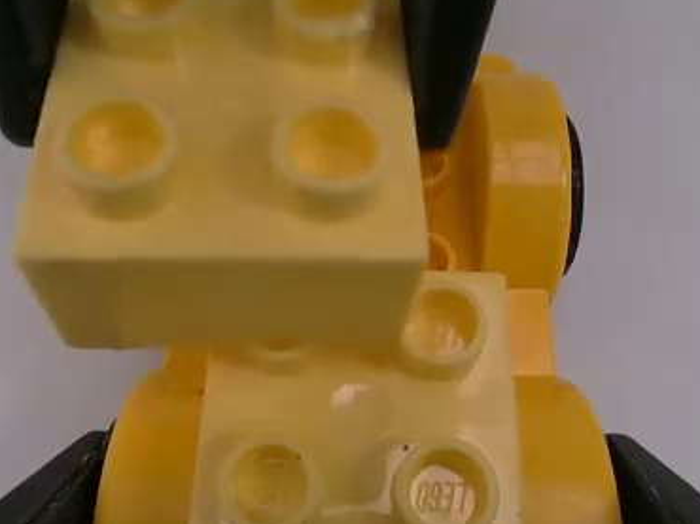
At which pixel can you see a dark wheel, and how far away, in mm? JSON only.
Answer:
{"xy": [576, 201], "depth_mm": 103}

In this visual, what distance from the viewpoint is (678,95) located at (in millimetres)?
140

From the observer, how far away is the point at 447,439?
71mm

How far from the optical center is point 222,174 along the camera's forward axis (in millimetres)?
61

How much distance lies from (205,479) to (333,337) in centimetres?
1.9

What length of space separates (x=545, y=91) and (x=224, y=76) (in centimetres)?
5.3

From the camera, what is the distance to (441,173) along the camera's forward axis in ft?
0.332

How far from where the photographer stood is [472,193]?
3.95 inches

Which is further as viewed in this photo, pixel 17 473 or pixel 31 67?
pixel 17 473

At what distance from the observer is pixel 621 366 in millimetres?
117

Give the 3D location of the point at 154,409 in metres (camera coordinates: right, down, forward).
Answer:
(-0.022, 0.016, 0.083)

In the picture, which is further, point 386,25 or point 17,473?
point 17,473

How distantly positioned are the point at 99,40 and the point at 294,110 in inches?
0.78

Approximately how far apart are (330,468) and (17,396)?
0.065 meters

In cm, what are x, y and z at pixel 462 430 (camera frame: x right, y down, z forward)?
(1.1, 1.6, 7.4)

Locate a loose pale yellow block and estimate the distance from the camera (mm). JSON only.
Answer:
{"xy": [227, 241], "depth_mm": 59}

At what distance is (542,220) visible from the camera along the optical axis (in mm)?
97

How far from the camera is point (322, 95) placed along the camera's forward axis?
65 mm

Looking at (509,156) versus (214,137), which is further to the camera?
(509,156)
